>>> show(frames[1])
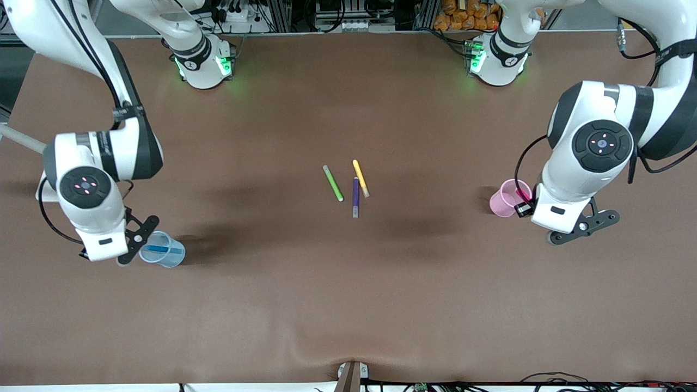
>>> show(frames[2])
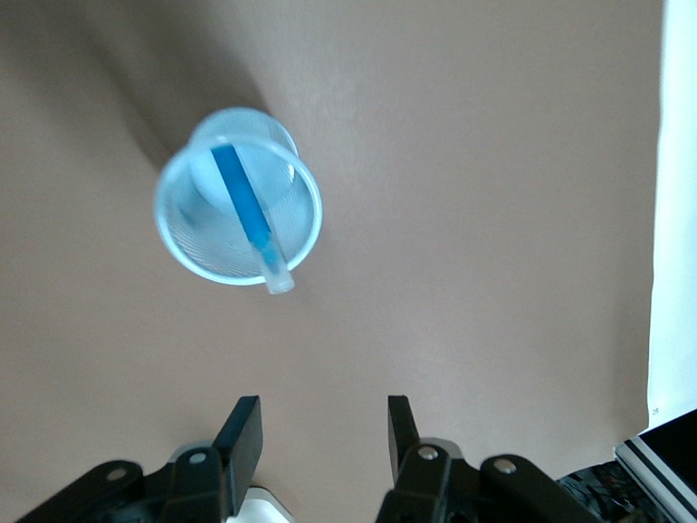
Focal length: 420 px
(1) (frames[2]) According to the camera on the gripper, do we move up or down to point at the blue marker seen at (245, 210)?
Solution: up
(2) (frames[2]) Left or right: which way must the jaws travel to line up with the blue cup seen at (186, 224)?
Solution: left
